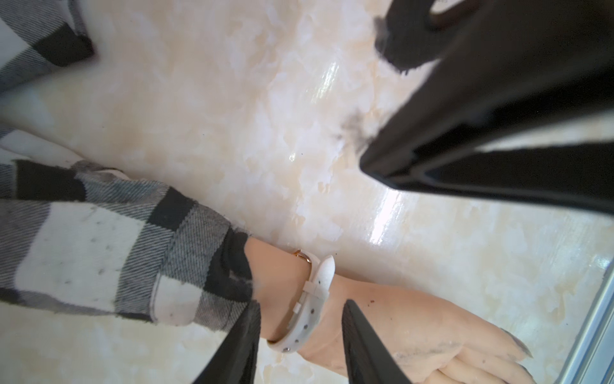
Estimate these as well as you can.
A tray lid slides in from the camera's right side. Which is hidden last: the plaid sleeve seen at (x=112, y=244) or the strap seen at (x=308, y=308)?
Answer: The plaid sleeve.
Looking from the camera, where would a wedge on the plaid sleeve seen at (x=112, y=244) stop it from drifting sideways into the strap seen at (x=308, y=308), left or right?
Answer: Right.
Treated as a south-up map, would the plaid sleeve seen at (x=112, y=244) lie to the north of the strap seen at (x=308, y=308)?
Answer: No.
